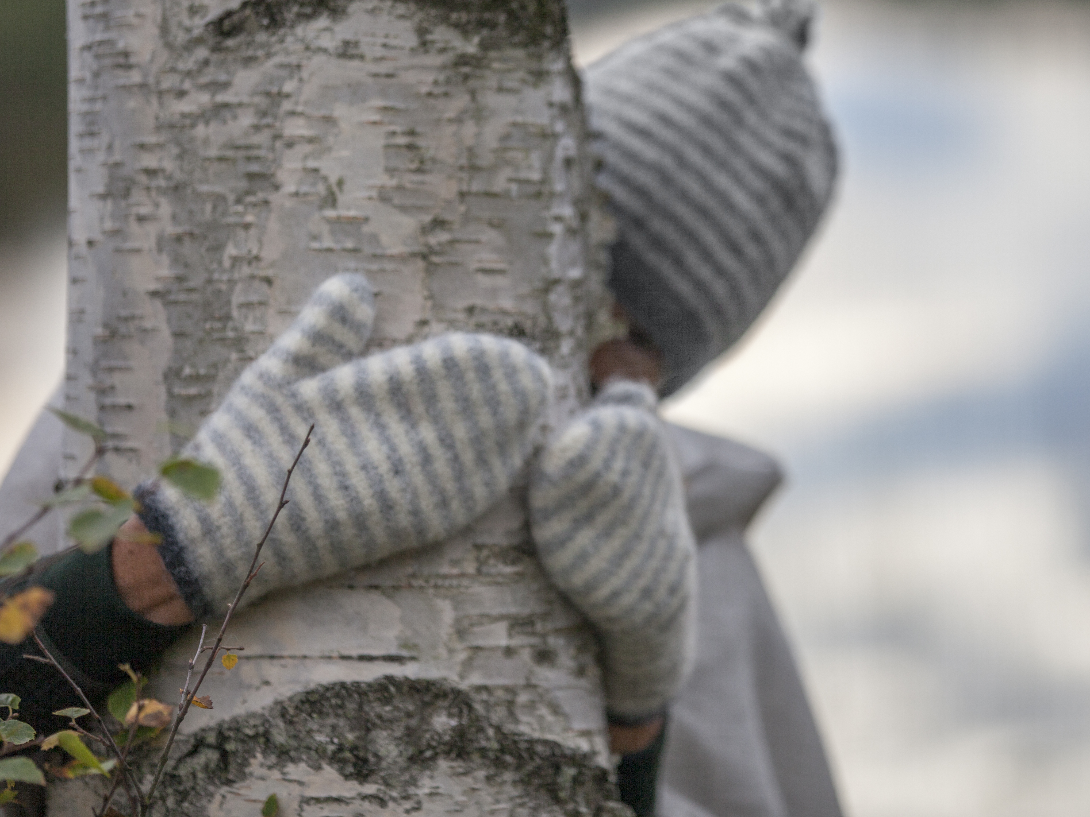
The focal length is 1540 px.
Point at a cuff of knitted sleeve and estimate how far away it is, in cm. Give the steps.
Location: (99, 619)
Edges: (54, 564), (141, 669)
Size in the image = √((141 − 54)² + (669 − 564)²) = 136 px
Actual size ≈ 6.9 cm
Distance = focal length × actual size ÷ size in the image = 1540 × 6.9 ÷ 136 = 78.1 cm
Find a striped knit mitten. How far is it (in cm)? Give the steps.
Location: (358, 453)
Edges: (160, 546), (536, 356)
Size in the image = √((536 − 160)² + (546 − 356)²) = 421 px
Actual size ≈ 21.5 cm
Distance = focal length × actual size ÷ size in the image = 1540 × 21.5 ÷ 421 = 78.6 cm
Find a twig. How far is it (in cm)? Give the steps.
Location: (223, 626)
Edges: (145, 806), (312, 427)
Size in the image = √((312 − 145)² + (806 − 427)²) = 414 px
Actual size ≈ 18.9 cm
Distance = focal length × actual size ÷ size in the image = 1540 × 18.9 ÷ 414 = 70.3 cm
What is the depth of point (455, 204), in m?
0.823
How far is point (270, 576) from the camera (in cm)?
78.1
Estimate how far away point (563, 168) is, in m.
0.857
